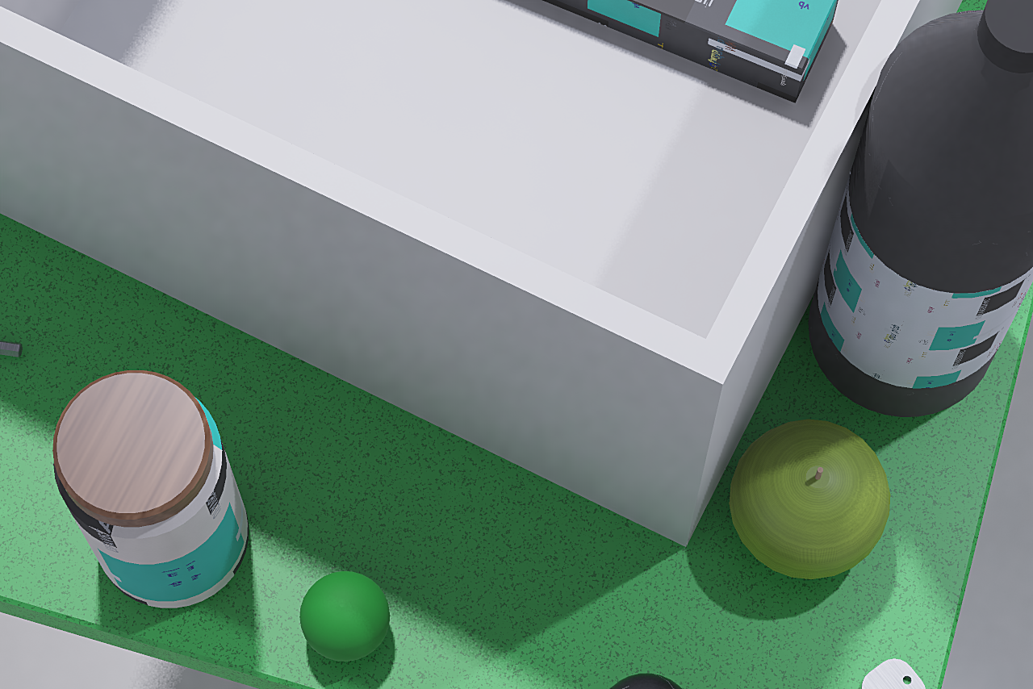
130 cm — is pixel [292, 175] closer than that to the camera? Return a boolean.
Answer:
true
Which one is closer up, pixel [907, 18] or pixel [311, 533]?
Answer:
pixel [907, 18]
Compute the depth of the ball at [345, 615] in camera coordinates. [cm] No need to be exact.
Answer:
110 cm
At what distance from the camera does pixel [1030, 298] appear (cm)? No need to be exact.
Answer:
119 cm
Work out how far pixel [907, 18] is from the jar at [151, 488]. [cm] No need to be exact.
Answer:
35 cm
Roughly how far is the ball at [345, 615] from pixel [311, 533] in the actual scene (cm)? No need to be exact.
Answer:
7 cm
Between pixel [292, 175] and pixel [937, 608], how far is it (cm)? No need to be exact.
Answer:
37 cm
